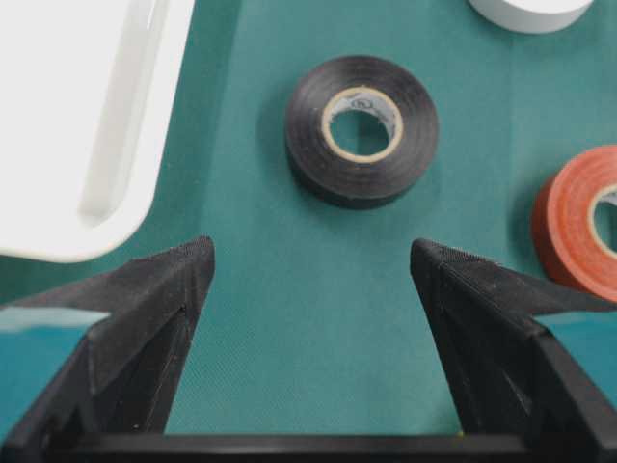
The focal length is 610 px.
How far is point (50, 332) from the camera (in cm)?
9.7
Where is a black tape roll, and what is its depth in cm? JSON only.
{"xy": [367, 84], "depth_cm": 28.2}
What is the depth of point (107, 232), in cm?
23.3
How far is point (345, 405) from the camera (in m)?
0.261
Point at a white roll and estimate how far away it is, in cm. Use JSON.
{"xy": [532, 16], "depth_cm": 30.1}
